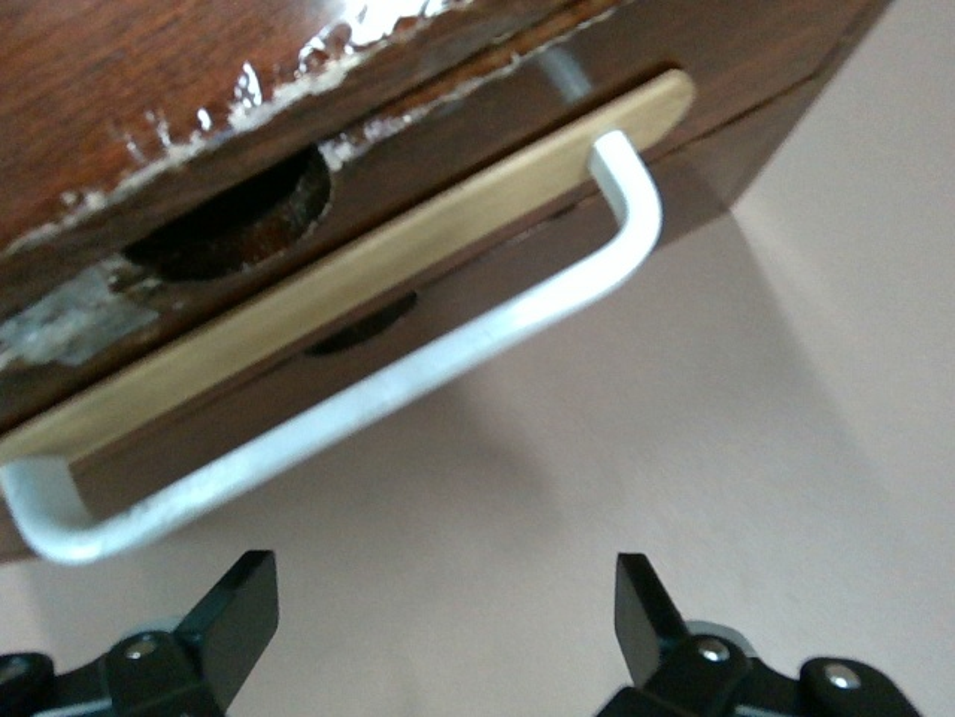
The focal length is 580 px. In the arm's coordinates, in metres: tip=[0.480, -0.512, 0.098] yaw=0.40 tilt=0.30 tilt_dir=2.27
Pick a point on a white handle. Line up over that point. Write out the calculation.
White handle: pixel (54, 522)
Going straight down, the gripper lands at: (483, 542)
Error right in the image ≈ -0.079 m
Error up in the image ≈ 0.021 m
Image right, in the arm's axes = (cos(yaw), sin(yaw)) = (cos(0.40), sin(0.40)) = (0.921, 0.389)
Image up, in the arm's axes = (-sin(yaw), cos(yaw)) = (-0.389, 0.921)
Move = error right · image right + error up · image up = -0.079 · (0.921, 0.389) + 0.021 · (-0.389, 0.921) = (-0.081, -0.011) m
Target = tip + move = (0.480, -0.512) + (-0.081, -0.011) = (0.399, -0.523) m
Length of the move = √((-0.081)² + (-0.011)²) = 0.082 m
Already lined up (within 0.02 m)? 0.082 ≥ 0.02, so no
